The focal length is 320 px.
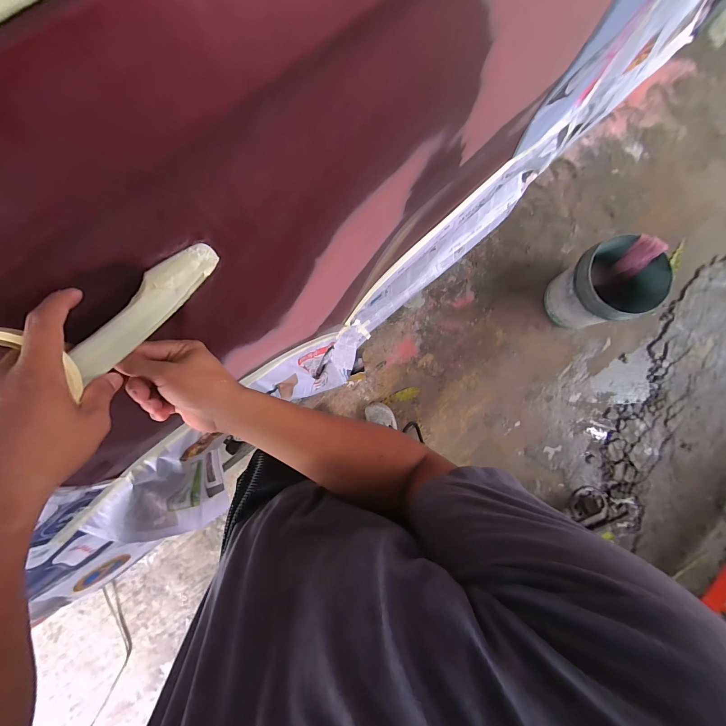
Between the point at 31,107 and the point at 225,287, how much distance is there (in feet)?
0.603

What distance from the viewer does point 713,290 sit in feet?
5.073

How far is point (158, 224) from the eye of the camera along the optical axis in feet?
0.881

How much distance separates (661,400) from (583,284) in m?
0.796

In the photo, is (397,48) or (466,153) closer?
(397,48)

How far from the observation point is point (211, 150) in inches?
10.05

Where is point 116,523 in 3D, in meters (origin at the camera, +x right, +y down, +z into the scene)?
(-0.348, 0.227, 0.446)

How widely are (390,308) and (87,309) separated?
35.27 inches

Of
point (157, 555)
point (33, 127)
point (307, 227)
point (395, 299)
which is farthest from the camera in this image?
point (157, 555)

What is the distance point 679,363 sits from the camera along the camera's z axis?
1.505 m

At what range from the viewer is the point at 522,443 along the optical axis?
1.469 m

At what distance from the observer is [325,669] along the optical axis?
0.181 meters

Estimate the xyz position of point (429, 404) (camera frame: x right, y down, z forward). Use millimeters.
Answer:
(302, 190, 1446)

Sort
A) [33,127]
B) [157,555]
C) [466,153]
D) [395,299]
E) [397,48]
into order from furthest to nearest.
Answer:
[157,555] → [395,299] → [466,153] → [397,48] → [33,127]

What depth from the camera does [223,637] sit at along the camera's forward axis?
0.798 feet

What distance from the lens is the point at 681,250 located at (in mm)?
1493

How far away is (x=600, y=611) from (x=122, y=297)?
1.332 ft

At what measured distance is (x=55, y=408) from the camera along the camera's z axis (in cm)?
22.2

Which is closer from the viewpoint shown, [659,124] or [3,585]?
[3,585]

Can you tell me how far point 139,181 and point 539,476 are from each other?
66.64 inches

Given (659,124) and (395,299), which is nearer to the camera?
(395,299)

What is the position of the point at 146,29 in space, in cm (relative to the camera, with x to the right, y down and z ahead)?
(-13.1, -20.1, 19.1)

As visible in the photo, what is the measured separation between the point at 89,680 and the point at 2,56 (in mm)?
2331
